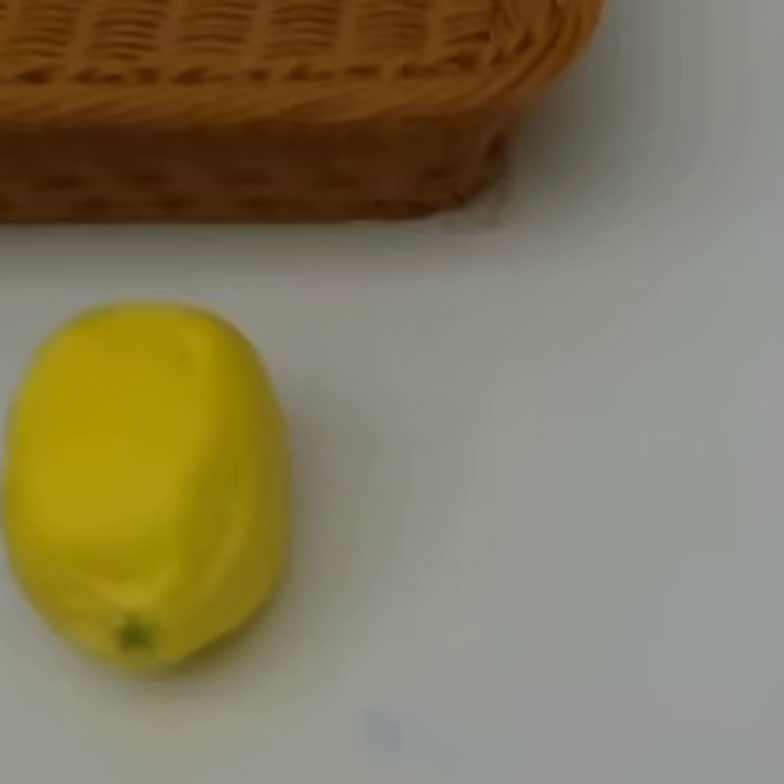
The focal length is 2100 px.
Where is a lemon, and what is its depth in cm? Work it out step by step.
Position in the image: (145, 477)
Edges: (145, 306), (145, 673)
Apparent size = 673 - 306 = 367 px
Physical size ≈ 8.0 cm
Depth = focal length * physical size / apparent size = 2100 * 8.0 / 367 = 45.8 cm
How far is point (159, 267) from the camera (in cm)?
53.3
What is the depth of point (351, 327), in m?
0.51
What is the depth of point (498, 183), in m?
0.54
